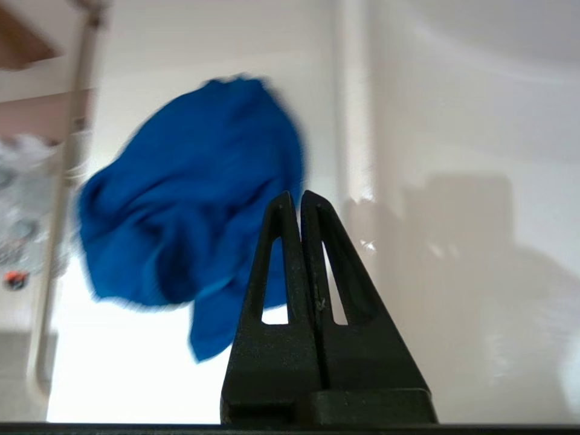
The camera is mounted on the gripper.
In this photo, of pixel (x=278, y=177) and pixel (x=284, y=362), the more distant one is pixel (x=278, y=177).
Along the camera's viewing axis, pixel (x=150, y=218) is 24.0 cm out.
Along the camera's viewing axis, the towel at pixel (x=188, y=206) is 24.1 cm out.
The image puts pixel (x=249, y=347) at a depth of 7.8 cm.
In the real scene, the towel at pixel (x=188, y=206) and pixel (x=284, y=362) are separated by 18.0 cm, point to point.
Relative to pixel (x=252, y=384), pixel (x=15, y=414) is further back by 100.0 cm.
